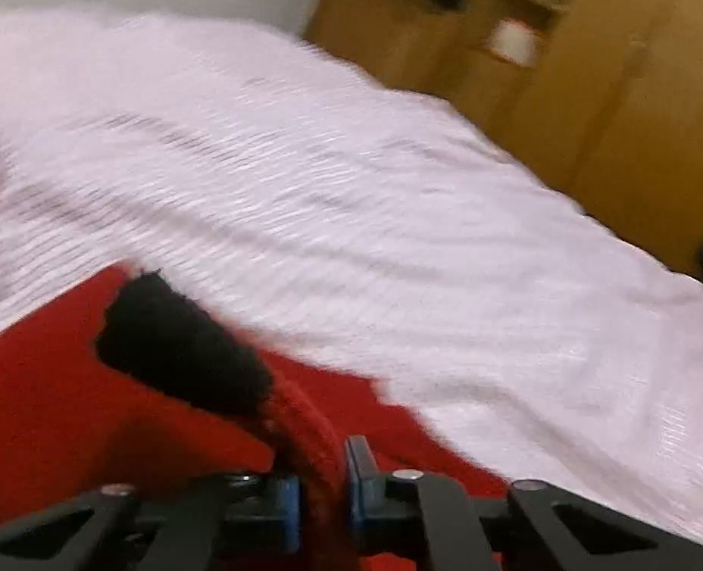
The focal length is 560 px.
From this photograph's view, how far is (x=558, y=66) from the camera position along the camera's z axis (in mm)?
2304

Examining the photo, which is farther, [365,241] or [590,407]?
[365,241]

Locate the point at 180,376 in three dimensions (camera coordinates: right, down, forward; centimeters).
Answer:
(-3.6, 1.9, 11.4)

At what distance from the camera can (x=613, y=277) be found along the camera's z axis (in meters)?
0.89

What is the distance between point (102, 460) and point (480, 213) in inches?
26.59

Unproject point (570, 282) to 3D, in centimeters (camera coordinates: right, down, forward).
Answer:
(29.1, -0.6, 71.4)

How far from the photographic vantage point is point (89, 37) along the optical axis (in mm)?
719

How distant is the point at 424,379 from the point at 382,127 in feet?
2.18

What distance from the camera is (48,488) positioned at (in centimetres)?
17.3

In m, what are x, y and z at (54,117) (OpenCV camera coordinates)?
(-0.271, -0.160, 0.454)

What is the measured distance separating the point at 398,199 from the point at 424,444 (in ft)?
1.35

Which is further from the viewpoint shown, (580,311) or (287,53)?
(287,53)

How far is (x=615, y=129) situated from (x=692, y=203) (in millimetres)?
484

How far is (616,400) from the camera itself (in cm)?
47.4

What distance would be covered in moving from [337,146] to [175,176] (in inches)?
12.55

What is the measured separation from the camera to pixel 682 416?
52.2 centimetres

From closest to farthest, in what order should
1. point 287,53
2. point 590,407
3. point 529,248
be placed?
point 590,407 < point 529,248 < point 287,53

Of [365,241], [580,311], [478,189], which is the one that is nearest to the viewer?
[365,241]

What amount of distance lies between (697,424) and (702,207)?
2.12m

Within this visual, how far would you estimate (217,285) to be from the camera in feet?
1.19

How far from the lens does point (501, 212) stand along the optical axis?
843mm

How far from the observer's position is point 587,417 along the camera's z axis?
1.392 ft

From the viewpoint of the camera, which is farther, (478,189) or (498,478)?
(478,189)
